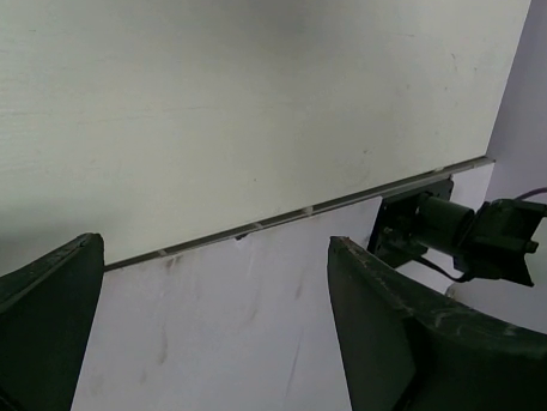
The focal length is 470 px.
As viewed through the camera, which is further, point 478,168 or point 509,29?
point 478,168

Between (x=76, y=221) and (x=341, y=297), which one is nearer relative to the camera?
(x=341, y=297)

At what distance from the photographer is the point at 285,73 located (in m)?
0.340

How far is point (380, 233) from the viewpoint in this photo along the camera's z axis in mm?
543

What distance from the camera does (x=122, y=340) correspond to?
0.301 metres

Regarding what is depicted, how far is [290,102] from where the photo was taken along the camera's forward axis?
356 millimetres

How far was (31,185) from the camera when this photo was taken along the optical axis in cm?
22.3

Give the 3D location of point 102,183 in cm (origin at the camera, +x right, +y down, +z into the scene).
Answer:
(-9.5, -1.2, 25.4)

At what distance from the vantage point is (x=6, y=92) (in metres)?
0.199

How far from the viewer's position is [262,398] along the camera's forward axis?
0.482 metres

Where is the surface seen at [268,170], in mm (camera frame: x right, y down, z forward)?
(-4, -27, 364)

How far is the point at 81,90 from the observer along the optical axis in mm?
226

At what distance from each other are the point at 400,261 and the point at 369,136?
0.215 meters

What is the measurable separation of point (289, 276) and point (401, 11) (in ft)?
0.861

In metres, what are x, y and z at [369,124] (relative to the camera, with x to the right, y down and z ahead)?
(0.091, -0.078, 0.459)

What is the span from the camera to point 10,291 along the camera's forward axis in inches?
3.59

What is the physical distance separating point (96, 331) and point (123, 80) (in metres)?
0.152

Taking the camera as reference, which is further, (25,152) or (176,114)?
(176,114)

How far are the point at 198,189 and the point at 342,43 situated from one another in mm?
175

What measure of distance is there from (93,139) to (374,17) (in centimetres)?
27.4

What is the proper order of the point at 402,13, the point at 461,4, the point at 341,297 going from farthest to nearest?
the point at 461,4 → the point at 402,13 → the point at 341,297

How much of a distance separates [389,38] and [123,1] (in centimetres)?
28.0

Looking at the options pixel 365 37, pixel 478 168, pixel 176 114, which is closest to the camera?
pixel 176 114
